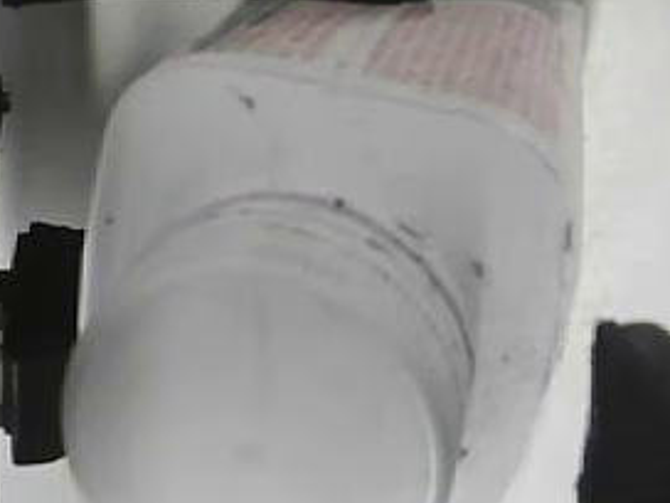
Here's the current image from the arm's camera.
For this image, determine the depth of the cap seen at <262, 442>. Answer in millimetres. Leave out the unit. 107
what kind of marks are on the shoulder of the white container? small dark specks and scuffs
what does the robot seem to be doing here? reaching for or grasping a bottle
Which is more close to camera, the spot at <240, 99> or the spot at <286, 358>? spot at <286, 358>
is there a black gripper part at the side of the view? yes, there's black gripper hardware at the edges.
